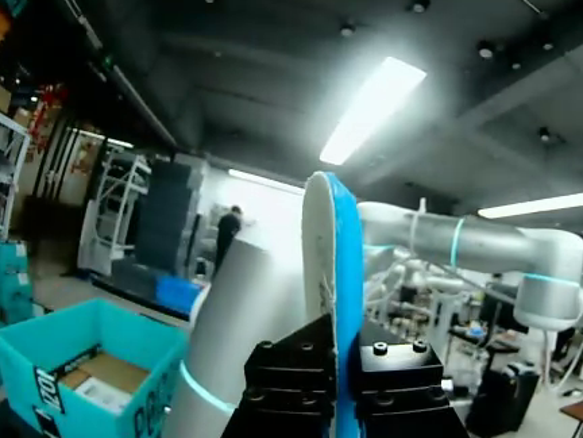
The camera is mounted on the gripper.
Prompt: Pixel 163,33 — depth, in m? Return JSON.
Response: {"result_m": 2.38}

Prompt: For this image, determine the depth of pixel 524,400. Measure in m. Return JSON.
Response: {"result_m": 1.21}

Prompt: Pixel 111,287 and pixel 162,179: distance, in m? Return JSON.
Response: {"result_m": 0.82}

Prompt: Work out which of pixel 162,179 and pixel 348,330 is closer to the camera. Return JSON.
Response: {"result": "pixel 348,330"}

Prompt: For my depth test, please say which of pixel 363,98 and pixel 334,150 is the farther object. Return JSON.
Response: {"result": "pixel 334,150"}

Prompt: Distance of pixel 111,287 from the lens, in m? Return JSON.
Response: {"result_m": 1.30}

Prompt: How far do you reckon pixel 163,33 is from pixel 524,400, in m? Return JSON.
Response: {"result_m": 4.64}

